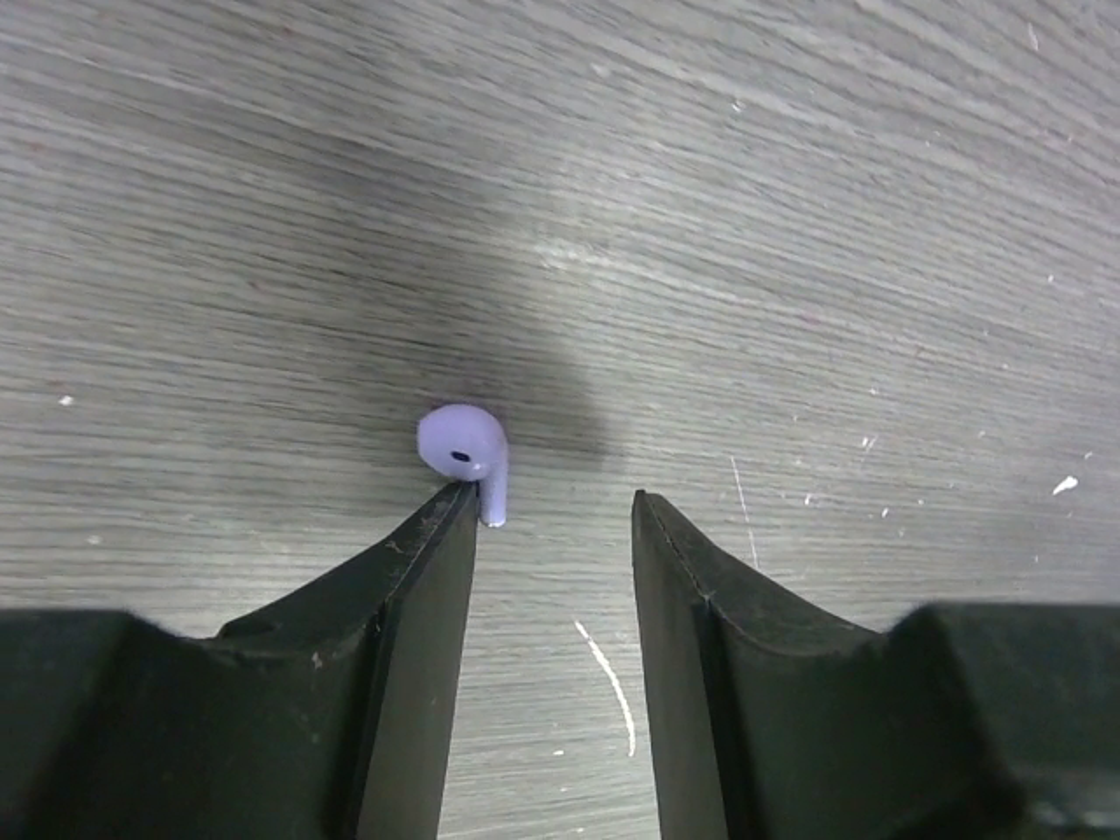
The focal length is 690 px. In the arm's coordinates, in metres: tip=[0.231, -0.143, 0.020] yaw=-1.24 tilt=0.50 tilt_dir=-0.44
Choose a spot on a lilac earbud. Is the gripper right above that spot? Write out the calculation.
Lilac earbud: pixel (461, 438)
Spot straight below the gripper: (536, 479)
Offset right in the picture ~ -0.018 m
Offset up in the picture ~ 0.018 m
Picture right, in the arm's axes = (cos(yaw), sin(yaw)) = (cos(-1.24), sin(-1.24)) = (0.325, -0.946)
Picture up, in the arm's axes = (-sin(yaw), cos(yaw)) = (0.946, 0.325)
Move = offset right * picture right + offset up * picture up = -0.018 * (0.325, -0.946) + 0.018 * (0.946, 0.325) = (0.011, 0.023) m
New position = tip + move = (0.231, -0.143) + (0.011, 0.023) = (0.242, -0.120) m
Distance to move = sqrt(0.011**2 + 0.023**2) = 0.025 m
Lined up (within 0.02 m)? 0.025 >= 0.02, so no
